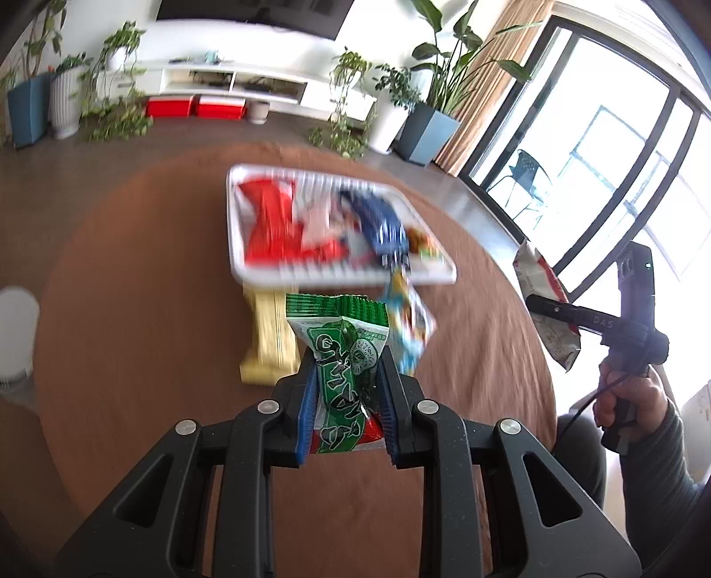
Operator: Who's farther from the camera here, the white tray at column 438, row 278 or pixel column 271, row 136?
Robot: pixel column 271, row 136
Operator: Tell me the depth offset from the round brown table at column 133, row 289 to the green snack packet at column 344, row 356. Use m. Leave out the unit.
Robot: -0.084
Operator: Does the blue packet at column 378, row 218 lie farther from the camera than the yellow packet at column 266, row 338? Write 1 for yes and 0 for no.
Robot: 1
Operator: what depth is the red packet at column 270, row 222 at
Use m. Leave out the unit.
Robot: 0.250
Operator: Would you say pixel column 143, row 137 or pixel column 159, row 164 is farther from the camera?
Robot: pixel column 143, row 137
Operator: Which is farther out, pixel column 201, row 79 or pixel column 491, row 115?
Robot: pixel column 491, row 115
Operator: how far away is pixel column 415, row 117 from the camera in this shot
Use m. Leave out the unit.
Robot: 1.912
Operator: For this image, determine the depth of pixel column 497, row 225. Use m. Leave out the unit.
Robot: 2.159
